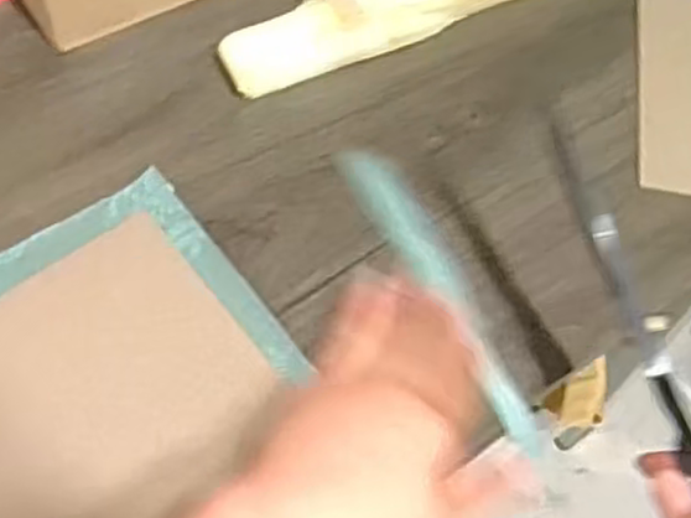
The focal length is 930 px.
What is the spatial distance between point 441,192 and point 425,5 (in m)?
0.132

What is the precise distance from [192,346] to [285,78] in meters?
0.183

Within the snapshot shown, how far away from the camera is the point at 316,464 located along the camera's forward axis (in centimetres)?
38.5

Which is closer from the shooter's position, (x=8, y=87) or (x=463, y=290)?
(x=463, y=290)

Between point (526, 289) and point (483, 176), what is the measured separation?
80 mm

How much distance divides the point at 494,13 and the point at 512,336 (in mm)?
235

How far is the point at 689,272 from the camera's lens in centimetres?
55.2

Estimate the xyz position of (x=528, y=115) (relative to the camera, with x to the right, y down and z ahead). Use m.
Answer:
(0.114, -0.090, 0.578)

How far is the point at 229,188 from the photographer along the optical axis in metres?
0.530

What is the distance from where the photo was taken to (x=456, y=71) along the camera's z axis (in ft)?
1.934

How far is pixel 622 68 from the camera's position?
1.984 ft

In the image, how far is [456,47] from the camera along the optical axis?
59.9cm

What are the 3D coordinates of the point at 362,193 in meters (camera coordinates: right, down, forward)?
(0.009, -0.038, 0.533)

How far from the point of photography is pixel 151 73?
0.572m

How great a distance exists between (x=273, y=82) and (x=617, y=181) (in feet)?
0.711

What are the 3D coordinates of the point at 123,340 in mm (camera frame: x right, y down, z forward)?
(-116, 42, 479)

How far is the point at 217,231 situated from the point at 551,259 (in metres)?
0.188

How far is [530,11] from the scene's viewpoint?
0.618 meters

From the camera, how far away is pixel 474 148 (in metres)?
0.566
